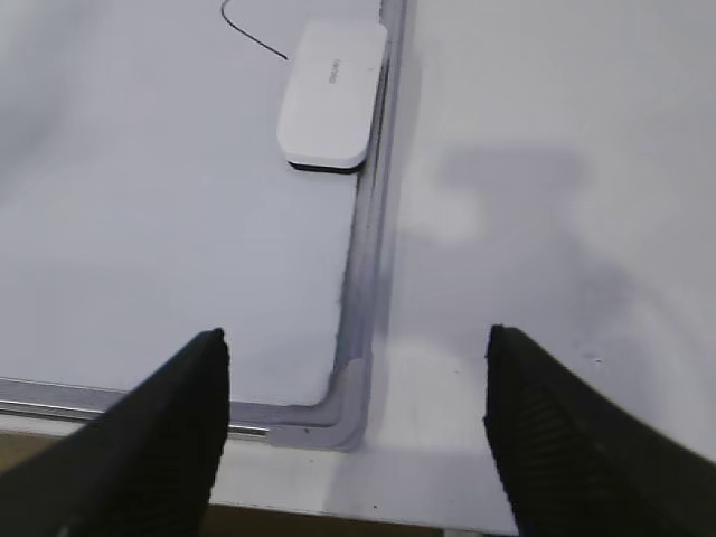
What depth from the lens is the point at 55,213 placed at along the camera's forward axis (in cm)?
36.5

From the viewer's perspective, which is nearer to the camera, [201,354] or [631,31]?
[201,354]

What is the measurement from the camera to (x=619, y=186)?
37.6cm

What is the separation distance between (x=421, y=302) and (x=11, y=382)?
23.6 centimetres

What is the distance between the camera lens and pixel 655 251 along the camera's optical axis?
35.2cm

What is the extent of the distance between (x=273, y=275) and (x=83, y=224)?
13.2 cm

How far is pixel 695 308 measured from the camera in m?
0.334

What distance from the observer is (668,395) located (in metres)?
0.309

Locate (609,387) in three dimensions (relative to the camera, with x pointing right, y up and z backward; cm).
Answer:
(14.0, -7.9, -31.3)

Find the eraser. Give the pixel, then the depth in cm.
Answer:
[331, 93], 37.0 cm

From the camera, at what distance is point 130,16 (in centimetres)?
45.7

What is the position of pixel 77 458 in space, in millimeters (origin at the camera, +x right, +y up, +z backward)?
(-37, -28, -73)

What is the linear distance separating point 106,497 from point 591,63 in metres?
0.454

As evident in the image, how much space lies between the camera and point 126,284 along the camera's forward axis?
338 millimetres

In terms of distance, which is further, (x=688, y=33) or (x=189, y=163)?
(x=688, y=33)

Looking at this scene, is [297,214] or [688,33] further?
[688,33]

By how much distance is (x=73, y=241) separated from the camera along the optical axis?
354 millimetres

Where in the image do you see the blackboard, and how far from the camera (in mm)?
(168,246), 352 mm

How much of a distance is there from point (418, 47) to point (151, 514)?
41.8cm
